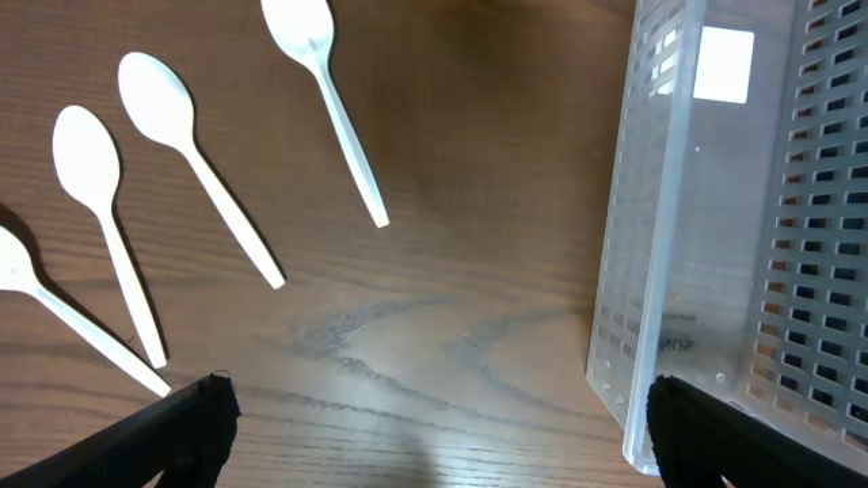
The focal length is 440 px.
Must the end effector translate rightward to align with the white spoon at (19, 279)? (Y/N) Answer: N
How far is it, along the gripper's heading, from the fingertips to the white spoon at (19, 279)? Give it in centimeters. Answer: ~15.8 cm
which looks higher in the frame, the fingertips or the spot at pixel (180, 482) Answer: the fingertips
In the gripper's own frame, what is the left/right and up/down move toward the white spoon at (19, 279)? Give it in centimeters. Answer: 25.4 cm left, 6.4 cm down
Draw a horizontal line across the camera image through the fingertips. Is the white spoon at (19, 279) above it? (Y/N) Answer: Y
